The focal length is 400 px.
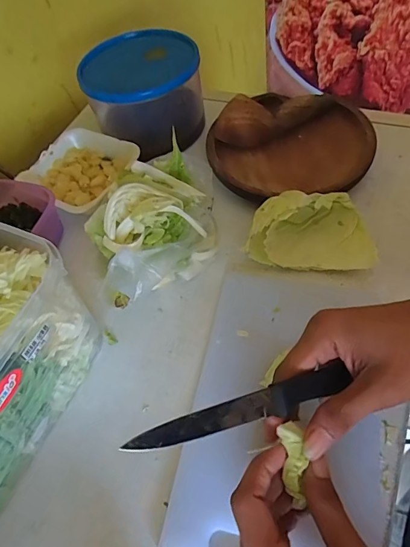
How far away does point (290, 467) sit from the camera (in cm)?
24.6

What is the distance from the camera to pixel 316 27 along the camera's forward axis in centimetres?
133.3

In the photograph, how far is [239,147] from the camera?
0.480 m

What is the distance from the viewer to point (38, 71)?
59.3cm

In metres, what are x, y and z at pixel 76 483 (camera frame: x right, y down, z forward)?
(-0.102, 0.167, 0.317)

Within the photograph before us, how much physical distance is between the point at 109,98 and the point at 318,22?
1.175 meters

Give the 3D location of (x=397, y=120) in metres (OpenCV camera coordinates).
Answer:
(0.245, -0.195, 0.508)

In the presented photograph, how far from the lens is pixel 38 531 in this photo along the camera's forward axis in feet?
0.994

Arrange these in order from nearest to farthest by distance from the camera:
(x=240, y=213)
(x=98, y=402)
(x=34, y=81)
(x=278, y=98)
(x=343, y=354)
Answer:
(x=343, y=354)
(x=98, y=402)
(x=240, y=213)
(x=278, y=98)
(x=34, y=81)

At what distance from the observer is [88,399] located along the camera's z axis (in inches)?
13.98

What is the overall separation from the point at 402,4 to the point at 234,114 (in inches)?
43.89

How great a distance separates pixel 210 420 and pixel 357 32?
4.870 feet

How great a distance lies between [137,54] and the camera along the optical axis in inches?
19.50

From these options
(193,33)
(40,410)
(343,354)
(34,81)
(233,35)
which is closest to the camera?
(343,354)

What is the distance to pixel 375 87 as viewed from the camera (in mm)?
1429

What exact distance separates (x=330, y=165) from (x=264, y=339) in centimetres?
23.3

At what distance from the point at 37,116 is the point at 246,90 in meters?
0.840

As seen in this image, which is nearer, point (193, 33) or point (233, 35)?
point (193, 33)

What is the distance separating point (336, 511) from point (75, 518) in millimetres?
196

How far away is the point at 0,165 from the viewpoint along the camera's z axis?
1.833 feet

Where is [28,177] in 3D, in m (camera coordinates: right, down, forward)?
(-0.221, -0.120, 0.498)

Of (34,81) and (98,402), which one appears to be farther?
(34,81)
